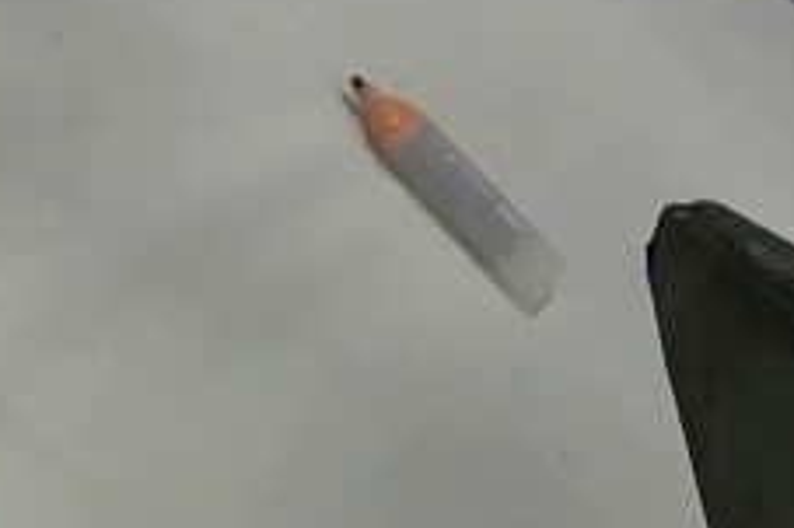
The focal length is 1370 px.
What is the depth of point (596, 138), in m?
0.564
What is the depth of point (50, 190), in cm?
40.8
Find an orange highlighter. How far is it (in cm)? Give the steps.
Position in the image: (414, 148)
Edges: (351, 82), (553, 294)
Apparent size = sqrt((553 - 351)**2 + (294 - 82)**2) = 293 px
Real size ~ 10.5 cm
Distance from the camera = focal length * real size / apparent size = 1370 * 10.5 / 293 = 49.1 cm
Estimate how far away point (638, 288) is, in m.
0.516
